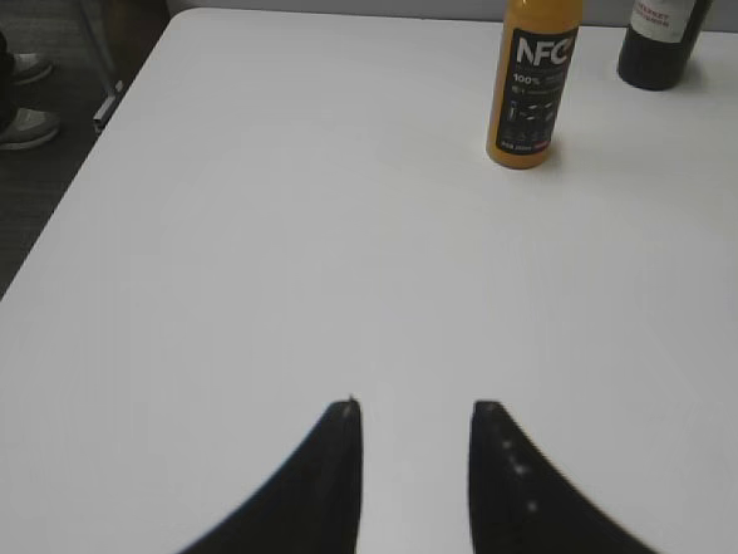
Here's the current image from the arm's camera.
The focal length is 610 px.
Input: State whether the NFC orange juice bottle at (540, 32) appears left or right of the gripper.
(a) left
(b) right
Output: b
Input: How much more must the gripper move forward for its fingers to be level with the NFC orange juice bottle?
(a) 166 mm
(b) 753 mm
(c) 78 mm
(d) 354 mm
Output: d
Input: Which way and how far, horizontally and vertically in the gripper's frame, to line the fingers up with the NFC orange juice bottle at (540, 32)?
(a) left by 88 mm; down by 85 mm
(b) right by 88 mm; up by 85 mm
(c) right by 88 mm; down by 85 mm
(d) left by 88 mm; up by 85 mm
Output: b
